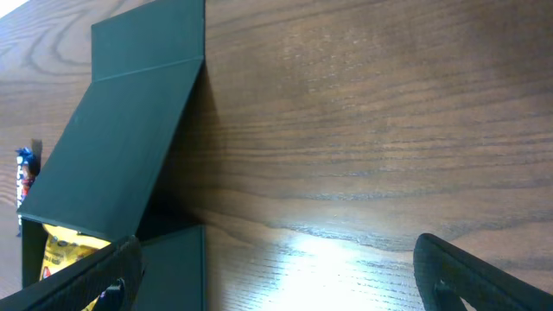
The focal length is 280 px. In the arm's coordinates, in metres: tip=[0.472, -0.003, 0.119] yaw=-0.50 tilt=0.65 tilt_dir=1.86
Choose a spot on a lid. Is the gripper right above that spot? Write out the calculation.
Lid: at (89, 194)
Spot straight below the gripper: (357, 203)
Error right in the image ~ -0.230 m
Error up in the image ~ -0.002 m
Image right, in the arm's axes = (cos(yaw), sin(yaw)) = (cos(-0.50), sin(-0.50)) = (0.878, -0.479)
Image up, in the arm's axes = (-sin(yaw), cos(yaw)) = (0.479, 0.878)
Move = error right * image right + error up * image up = -0.230 * (0.878, -0.479) + (-0.002) * (0.479, 0.878) = (-0.203, 0.108) m
Goal = tip + move = (0.472, -0.003) + (-0.203, 0.108) = (0.269, 0.105) m
Distance to move = sqrt((-0.203)**2 + 0.108**2) = 0.230 m
Lined up (within 0.02 m)? 0.230 >= 0.02, so no
